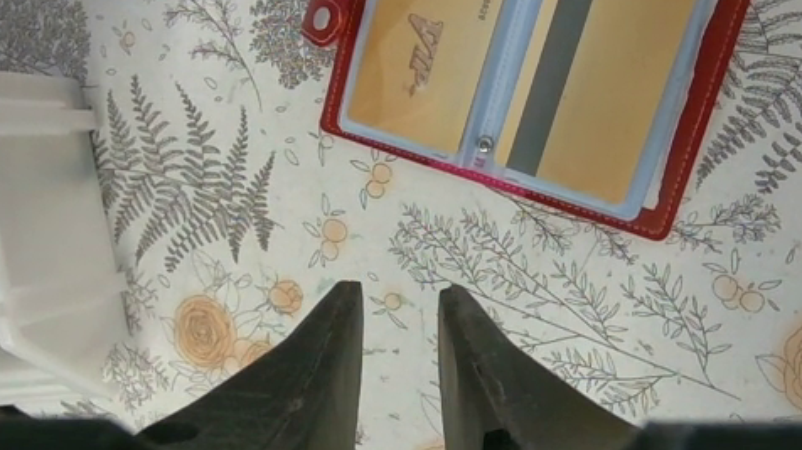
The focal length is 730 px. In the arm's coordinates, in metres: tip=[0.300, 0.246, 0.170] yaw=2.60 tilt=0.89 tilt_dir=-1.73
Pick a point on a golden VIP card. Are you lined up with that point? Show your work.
Golden VIP card: pixel (438, 2)
Spot straight below the gripper: (571, 229)
Error right in the picture ≈ -0.053 m
Error up in the picture ≈ 0.093 m
Picture right, in the arm's axes = (cos(yaw), sin(yaw)) = (cos(2.60), sin(2.60)) = (-0.857, 0.516)
Picture up, in the arm's axes = (-sin(yaw), cos(yaw)) = (-0.516, -0.857)
Move = error right × picture right + error up × picture up = -0.053 × (-0.857, 0.516) + 0.093 × (-0.516, -0.857) = (-0.003, -0.107) m
Target = tip + move = (0.300, 0.246) + (-0.003, -0.107) = (0.297, 0.139) m
Length of the move = √((-0.003)² + (-0.107)²) = 0.107 m
Lined up (within 0.02 m)? 0.107 ≥ 0.02, so no
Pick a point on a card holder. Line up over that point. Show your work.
Card holder: pixel (531, 42)
Spot straight below the gripper: (571, 229)
Error right in the picture ≈ -0.013 m
Error up in the picture ≈ 0.074 m
Picture right, in the arm's axes = (cos(yaw), sin(yaw)) = (cos(2.60), sin(2.60)) = (-0.857, 0.516)
Picture up, in the arm's axes = (-sin(yaw), cos(yaw)) = (-0.516, -0.857)
Move = error right × picture right + error up × picture up = -0.013 × (-0.857, 0.516) + 0.074 × (-0.516, -0.857) = (-0.027, -0.070) m
Target = tip + move = (0.300, 0.246) + (-0.027, -0.070) = (0.273, 0.176) m
Length of the move = √((-0.027)² + (-0.070)²) = 0.075 m
Lined up to begin with (within 0.02 m)? 0.075 ≥ 0.02, so no
